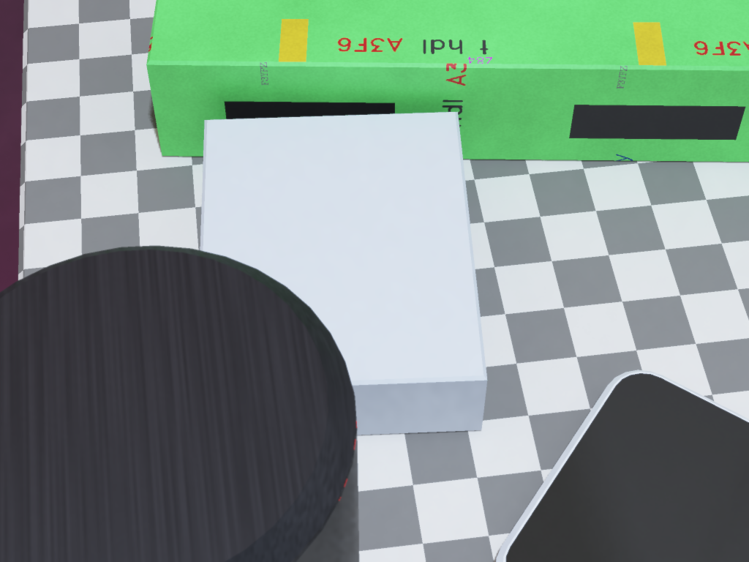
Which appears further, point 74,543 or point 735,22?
point 735,22

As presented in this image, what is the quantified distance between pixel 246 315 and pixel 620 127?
196 mm

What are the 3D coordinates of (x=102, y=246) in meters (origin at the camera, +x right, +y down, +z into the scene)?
(-0.072, -0.009, 0.383)

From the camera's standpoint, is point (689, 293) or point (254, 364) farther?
point (689, 293)

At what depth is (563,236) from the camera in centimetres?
38.5

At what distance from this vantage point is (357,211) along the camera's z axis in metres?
0.360

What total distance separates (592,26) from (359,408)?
122 millimetres

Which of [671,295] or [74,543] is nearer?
[74,543]

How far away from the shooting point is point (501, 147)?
0.397m

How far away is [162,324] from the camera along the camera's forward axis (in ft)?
0.715

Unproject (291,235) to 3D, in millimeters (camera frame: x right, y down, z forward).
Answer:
(-20, -11, 355)

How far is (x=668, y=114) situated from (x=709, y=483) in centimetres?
10.6

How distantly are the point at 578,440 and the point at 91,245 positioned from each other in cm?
13.8

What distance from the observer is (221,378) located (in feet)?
0.696

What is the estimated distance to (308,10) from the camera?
384 mm

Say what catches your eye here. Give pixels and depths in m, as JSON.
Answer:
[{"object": "box", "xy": [362, 250], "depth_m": 0.352}]

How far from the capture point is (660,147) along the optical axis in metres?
0.396

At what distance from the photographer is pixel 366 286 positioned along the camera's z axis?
34.6cm
